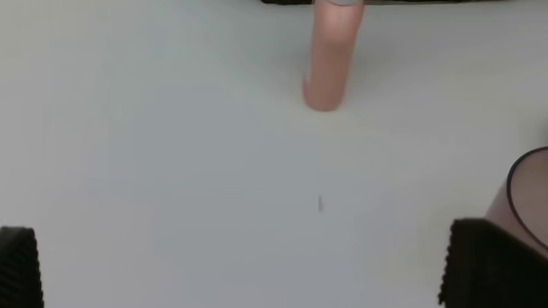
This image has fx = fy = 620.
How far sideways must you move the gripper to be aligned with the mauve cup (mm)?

From here, 143 mm to the right.

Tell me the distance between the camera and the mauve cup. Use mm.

Looks like 318 mm.

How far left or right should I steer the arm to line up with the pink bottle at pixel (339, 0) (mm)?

Approximately 70 mm to the right.

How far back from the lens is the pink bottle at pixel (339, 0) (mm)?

Approximately 393 mm.

